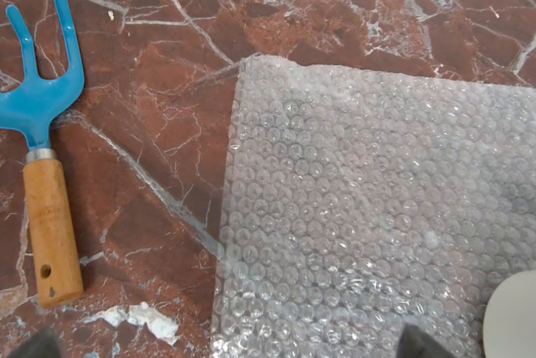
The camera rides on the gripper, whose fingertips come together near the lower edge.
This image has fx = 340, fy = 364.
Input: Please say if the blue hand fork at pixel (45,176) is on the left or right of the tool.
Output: Left.
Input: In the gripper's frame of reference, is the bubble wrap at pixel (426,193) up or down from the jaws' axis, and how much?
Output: 4 cm down.
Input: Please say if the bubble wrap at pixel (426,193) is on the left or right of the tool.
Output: Right.
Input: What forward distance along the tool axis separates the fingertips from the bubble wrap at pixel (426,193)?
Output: 13 cm.
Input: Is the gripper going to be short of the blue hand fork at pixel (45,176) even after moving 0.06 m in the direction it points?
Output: Yes.
